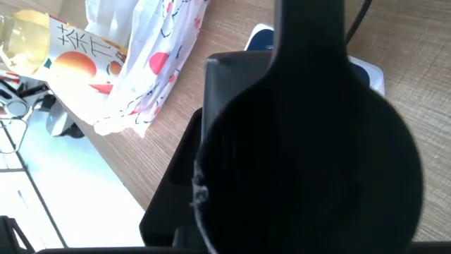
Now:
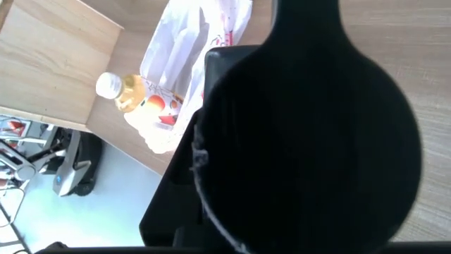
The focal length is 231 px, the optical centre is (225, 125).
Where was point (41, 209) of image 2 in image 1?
[41, 143]
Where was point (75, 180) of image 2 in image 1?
[67, 122]
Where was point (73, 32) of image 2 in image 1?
out of view
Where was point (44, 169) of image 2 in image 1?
[39, 106]
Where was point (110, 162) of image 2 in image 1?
hidden
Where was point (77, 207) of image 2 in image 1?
[72, 148]
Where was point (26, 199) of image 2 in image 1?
[28, 131]
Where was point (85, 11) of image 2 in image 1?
out of view
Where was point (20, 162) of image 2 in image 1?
[10, 97]
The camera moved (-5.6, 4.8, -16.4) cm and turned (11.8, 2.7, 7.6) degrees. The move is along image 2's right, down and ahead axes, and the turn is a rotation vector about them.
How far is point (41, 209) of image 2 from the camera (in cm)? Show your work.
Same point in image 1: (41, 143)
Lens distortion: small
Corrected for the turn = (41, 143) rotated by (-11.8, -2.7, -7.6) degrees = (20, 222)
Parallax in x = 20 − 41 = -21 px
Pixels from centre = 20 − 225 = -205 px
Depth = (focal length × move right − pixels from centre × move ahead) / parallax = (231 × (-5.6) − (-205) × (-16.4)) / (-21) = (-1293.6 − 3362) / (-21) = -4655.6 / (-21) = 221.7 cm
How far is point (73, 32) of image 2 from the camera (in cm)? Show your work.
Same point in image 1: out of view, so can't triangulate
Depth by eye ≈ 62.7 cm
